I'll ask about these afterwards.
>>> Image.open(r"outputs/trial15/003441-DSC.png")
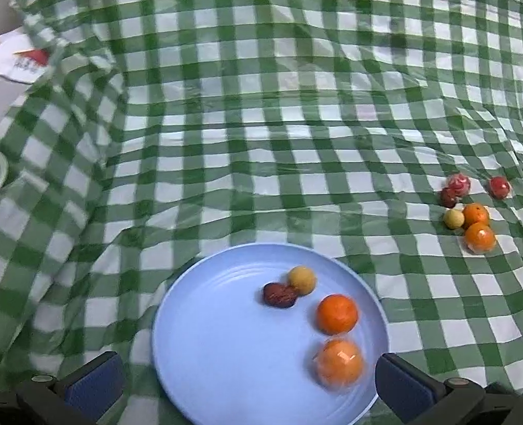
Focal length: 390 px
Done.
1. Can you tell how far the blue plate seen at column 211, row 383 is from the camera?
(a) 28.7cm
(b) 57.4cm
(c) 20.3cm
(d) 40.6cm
a
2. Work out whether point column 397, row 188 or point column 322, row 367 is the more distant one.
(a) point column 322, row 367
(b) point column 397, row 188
b
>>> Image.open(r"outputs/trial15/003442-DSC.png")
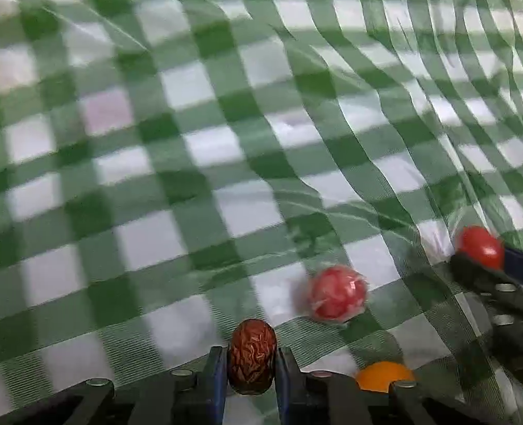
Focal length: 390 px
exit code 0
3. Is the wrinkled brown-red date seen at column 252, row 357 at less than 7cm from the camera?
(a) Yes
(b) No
b
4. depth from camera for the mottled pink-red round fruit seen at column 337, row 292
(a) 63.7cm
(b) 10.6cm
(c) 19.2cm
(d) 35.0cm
c
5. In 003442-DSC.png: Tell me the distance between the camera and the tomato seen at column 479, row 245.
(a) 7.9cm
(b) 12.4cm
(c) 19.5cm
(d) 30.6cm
c
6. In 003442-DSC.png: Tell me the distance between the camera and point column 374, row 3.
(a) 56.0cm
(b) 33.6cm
b
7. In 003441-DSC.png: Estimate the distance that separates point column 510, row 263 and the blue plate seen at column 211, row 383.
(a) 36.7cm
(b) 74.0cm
a
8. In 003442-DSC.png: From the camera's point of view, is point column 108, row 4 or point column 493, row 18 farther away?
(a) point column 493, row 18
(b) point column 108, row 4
a
